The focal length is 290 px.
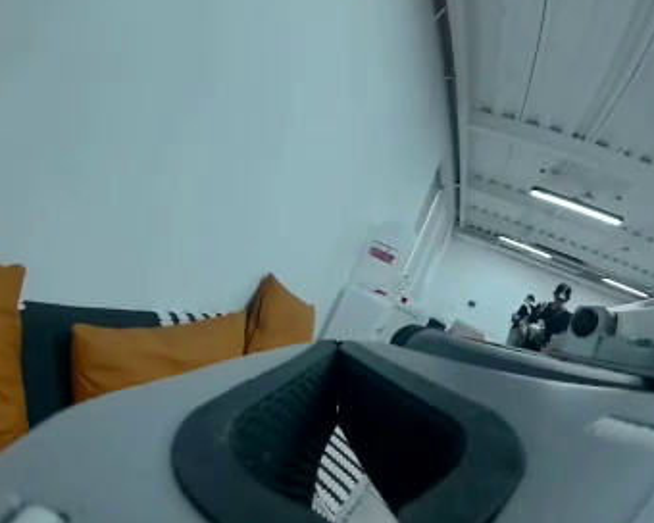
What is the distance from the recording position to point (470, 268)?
5772mm

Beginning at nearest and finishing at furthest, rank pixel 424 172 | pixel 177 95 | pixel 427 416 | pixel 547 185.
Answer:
pixel 427 416 < pixel 177 95 < pixel 424 172 < pixel 547 185

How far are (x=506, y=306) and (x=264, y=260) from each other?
584.9 cm

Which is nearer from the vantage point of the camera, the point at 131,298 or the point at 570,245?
the point at 131,298

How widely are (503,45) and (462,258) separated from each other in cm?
478.4

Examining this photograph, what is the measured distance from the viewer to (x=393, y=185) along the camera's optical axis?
2011 mm

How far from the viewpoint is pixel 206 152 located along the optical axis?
71.3 cm

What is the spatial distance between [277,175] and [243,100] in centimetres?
31.2

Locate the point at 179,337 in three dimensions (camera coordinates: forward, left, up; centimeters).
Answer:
(71.4, 37.5, -20.5)

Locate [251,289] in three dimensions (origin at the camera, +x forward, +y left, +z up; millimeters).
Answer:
(1137, 297, -114)

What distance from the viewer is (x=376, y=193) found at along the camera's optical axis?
1.807m

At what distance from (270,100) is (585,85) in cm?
242.3

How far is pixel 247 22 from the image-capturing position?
597 millimetres

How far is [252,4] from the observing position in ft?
1.897

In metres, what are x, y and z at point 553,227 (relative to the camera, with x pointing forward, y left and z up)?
(4.245, -3.939, 0.434)

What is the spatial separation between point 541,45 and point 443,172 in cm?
199.8

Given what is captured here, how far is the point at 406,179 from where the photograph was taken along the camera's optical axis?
2.207m

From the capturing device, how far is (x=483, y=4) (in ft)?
4.265

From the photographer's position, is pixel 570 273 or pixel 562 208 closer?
pixel 562 208

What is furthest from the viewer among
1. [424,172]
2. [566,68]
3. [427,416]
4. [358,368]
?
[424,172]

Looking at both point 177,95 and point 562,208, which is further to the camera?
point 562,208

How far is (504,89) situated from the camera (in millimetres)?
2030

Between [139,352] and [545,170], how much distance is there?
13.439 ft
